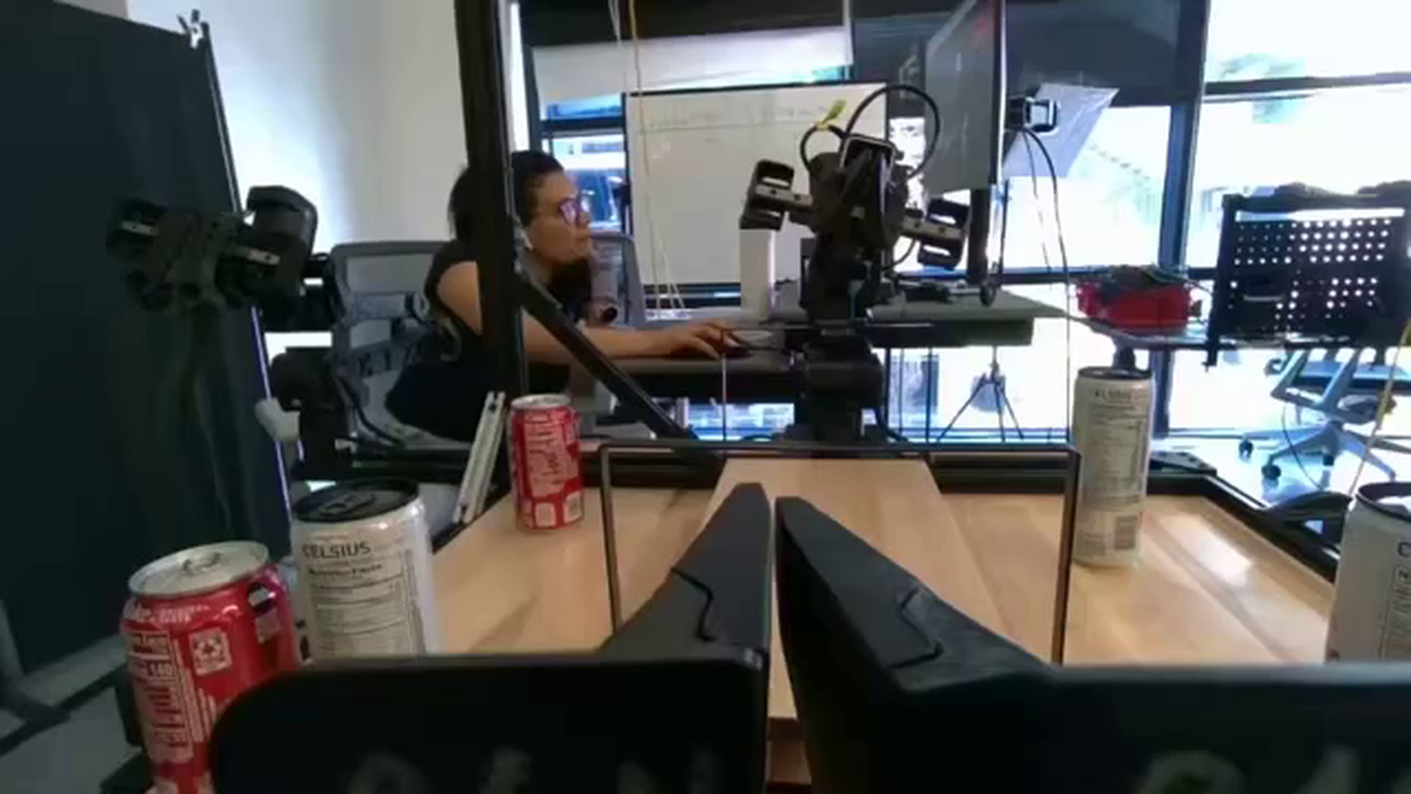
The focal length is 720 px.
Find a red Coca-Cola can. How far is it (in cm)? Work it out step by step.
Location: (545, 473)
Edge pixels: (540, 395), (549, 527)
Apparent size = sqrt((549 - 540)**2 + (527 - 395)**2) = 132 px
Actual size ~ 12.3 cm
Depth = focal length * actual size / apparent size = 720 * 12.3 / 132 = 67.1 cm
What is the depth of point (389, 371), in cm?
94.1
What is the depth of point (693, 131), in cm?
264.4
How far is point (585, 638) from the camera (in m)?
0.494
